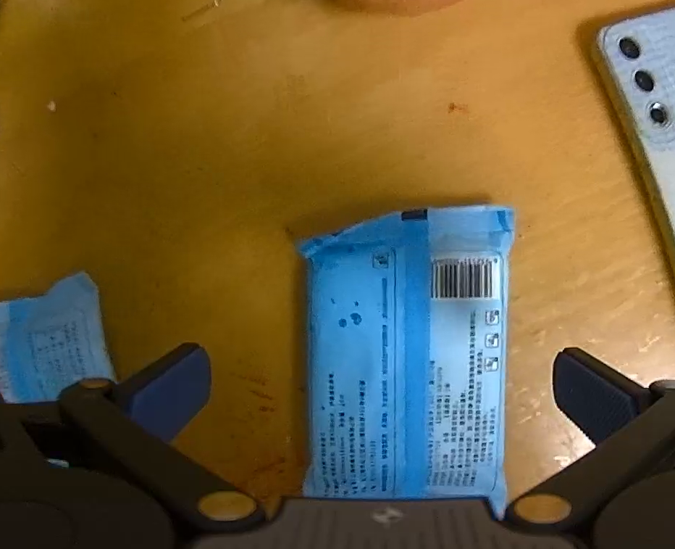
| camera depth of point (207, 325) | 8.2 inches |
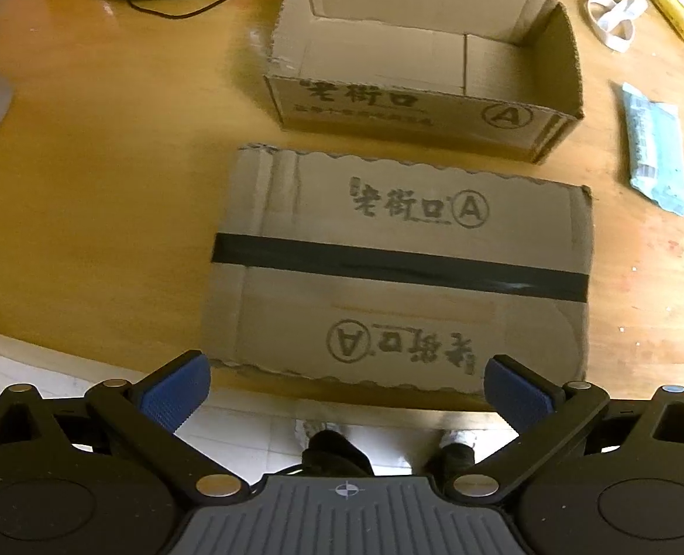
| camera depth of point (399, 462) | 38.3 inches |
